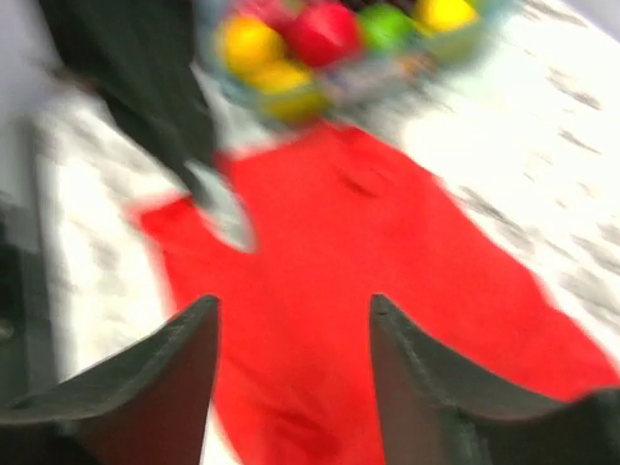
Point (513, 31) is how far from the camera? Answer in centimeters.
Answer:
The camera is separated from point (513, 31) by 62.1 centimeters.
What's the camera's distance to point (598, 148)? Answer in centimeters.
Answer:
The distance from the camera to point (598, 148) is 51.0 centimeters.
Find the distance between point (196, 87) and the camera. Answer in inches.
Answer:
Measured from the camera, point (196, 87) is 8.4 inches away.
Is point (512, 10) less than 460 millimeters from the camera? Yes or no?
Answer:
No.
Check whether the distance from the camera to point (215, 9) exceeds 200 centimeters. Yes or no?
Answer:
No.
